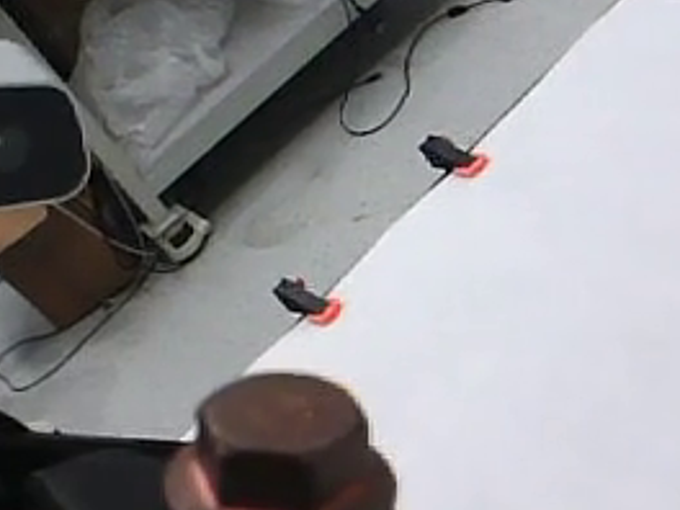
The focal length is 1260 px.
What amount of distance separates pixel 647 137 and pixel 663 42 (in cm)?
9.3

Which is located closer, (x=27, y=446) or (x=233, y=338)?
(x=27, y=446)

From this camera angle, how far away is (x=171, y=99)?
2714 mm

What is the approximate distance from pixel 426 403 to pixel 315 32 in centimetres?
219.6

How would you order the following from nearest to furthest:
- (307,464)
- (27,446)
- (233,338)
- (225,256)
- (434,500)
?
(307,464) < (27,446) < (434,500) < (233,338) < (225,256)

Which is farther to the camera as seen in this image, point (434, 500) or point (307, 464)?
point (434, 500)

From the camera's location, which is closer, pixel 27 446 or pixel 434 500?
pixel 27 446

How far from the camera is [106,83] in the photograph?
2.759 m

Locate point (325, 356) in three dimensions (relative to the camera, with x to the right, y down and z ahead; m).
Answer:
(-0.008, 0.058, 0.714)

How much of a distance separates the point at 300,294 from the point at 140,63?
2.088 metres

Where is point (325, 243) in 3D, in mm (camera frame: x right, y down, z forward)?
(-27, -22, 2375)

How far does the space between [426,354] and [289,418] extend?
0.550 meters

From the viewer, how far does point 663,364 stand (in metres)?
0.574

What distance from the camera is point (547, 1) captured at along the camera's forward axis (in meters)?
2.649

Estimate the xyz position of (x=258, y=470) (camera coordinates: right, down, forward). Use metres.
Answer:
(-0.007, 0.020, 0.115)

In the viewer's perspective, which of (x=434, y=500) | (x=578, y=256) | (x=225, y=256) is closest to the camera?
(x=434, y=500)

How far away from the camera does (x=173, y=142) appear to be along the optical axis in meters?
2.653

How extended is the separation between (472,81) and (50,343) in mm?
1036

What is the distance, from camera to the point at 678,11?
79.3 centimetres

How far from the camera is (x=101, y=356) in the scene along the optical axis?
2.491 meters

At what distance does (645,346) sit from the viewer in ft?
1.931

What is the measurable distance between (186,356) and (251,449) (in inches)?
87.92

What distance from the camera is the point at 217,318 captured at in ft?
7.763
